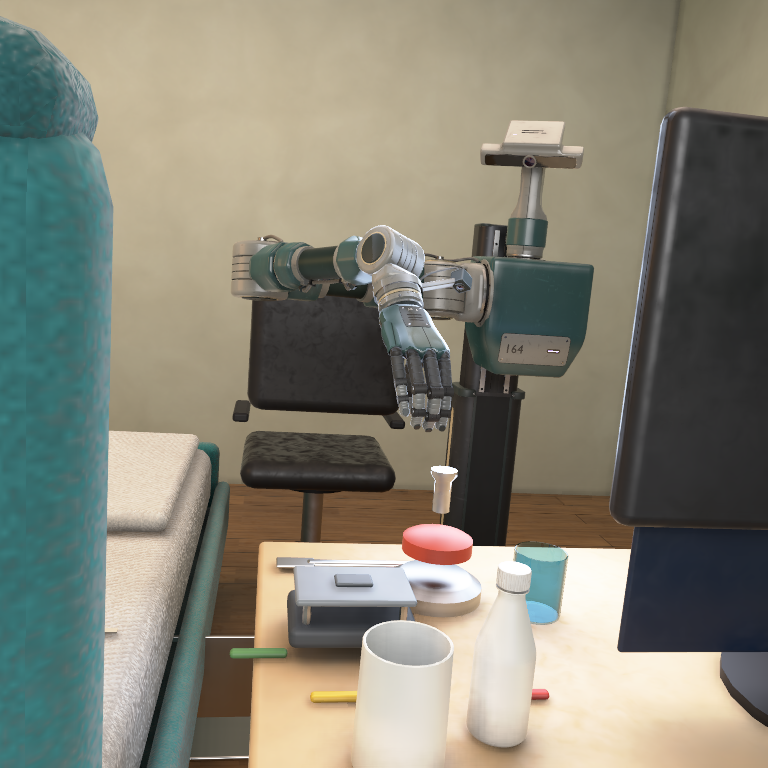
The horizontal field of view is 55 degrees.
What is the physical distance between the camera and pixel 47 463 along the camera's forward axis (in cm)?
41.8

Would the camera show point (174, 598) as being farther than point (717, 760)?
Yes

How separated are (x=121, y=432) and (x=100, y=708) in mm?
1955

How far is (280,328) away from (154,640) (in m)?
1.02

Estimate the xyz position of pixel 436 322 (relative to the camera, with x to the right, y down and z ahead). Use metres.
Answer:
(0.268, -0.314, 3.758)

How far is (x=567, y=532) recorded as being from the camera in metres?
3.43

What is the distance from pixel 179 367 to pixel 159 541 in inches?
81.88

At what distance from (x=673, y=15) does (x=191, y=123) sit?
2430mm

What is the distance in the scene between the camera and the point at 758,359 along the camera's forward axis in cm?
67.2

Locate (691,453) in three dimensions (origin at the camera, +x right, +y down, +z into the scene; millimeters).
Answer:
(283, 64, 678)

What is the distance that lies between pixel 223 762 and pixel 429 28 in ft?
10.47

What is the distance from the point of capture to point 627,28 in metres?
3.65

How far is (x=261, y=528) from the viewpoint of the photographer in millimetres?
3171

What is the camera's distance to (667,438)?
0.67 m

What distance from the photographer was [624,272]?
3.86 metres

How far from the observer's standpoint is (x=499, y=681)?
25.46 inches

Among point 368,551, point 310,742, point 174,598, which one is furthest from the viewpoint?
point 174,598

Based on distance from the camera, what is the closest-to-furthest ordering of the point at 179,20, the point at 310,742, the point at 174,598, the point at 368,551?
the point at 310,742 < the point at 368,551 < the point at 174,598 < the point at 179,20

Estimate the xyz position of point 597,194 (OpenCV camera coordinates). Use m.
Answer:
(1.092, -0.969, 3.767)

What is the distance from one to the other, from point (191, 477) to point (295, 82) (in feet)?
7.07

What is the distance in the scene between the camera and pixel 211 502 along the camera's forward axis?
8.228 feet

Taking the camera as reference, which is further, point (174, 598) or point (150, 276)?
point (150, 276)

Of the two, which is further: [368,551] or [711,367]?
[368,551]
